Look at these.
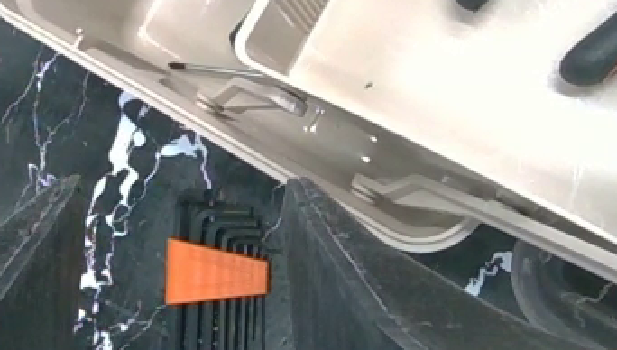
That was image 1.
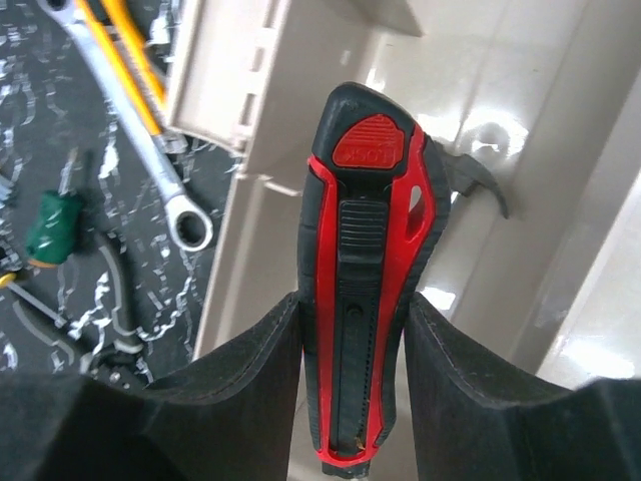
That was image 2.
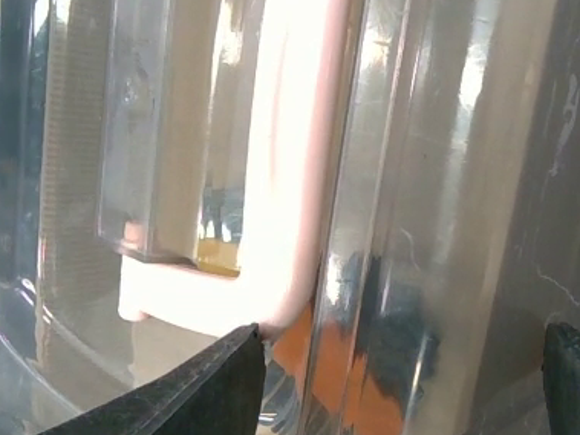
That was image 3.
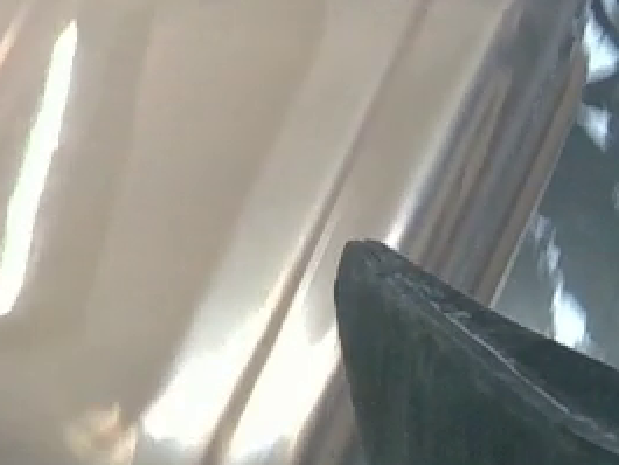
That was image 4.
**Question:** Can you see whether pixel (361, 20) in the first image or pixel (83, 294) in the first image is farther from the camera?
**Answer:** pixel (83, 294) in the first image

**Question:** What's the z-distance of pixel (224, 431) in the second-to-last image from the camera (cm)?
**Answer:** 12

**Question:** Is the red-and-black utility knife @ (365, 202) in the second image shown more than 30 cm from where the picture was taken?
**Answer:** Nope.

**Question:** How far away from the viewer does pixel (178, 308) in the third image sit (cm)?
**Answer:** 16

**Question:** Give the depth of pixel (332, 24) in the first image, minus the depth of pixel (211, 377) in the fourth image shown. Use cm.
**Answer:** 4

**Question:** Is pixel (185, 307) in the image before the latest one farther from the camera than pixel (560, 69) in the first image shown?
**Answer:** Nope.

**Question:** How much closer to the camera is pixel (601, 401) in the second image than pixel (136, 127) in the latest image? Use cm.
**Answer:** 18

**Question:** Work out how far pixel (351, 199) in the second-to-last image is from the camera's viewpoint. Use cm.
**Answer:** 13

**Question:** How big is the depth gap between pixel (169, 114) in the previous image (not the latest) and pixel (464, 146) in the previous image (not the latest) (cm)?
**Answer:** 5

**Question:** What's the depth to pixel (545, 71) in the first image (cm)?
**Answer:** 24

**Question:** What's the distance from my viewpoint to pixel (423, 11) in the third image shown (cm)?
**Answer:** 12

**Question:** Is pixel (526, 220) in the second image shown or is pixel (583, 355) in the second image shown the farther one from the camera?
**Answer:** pixel (526, 220) in the second image shown

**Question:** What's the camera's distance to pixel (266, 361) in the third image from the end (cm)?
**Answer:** 9

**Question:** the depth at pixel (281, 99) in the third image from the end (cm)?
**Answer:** 21

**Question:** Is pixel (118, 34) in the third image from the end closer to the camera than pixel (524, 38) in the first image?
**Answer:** Nope.

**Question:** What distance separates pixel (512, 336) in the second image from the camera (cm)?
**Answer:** 28

